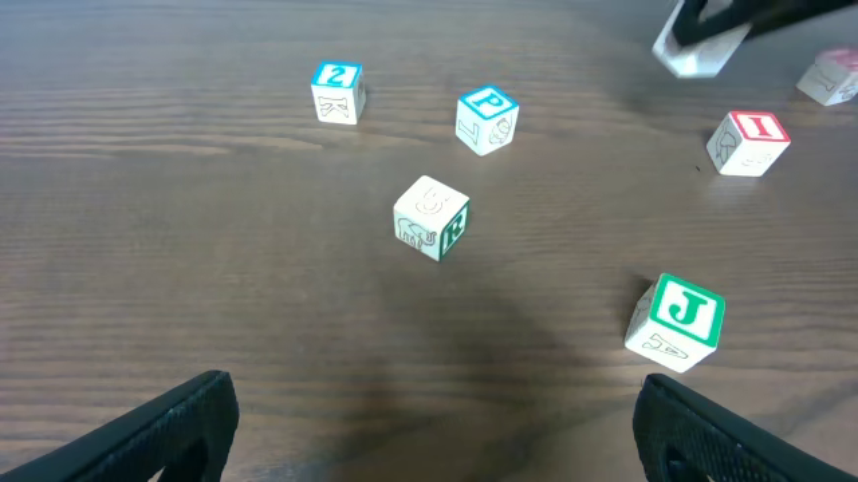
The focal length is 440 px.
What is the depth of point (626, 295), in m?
0.236
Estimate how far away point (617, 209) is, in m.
0.271
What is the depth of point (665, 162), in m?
0.298
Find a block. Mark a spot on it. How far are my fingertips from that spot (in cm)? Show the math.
Where the fingertips would meet: pixel (428, 395), depth ≈ 9.5 cm
Block: pixel (677, 319), depth ≈ 19.3 cm
Forward = object depth - fingertip depth = 19.3 - 9.5 = 9.8 cm
Right of the fingertips ≈ 11.1 cm
Down from the fingertips ≈ 0.1 cm
Total distance = √(forward² + right² + down²) = √(9.8² + 11.1² + 0.1²) = 14.8 cm
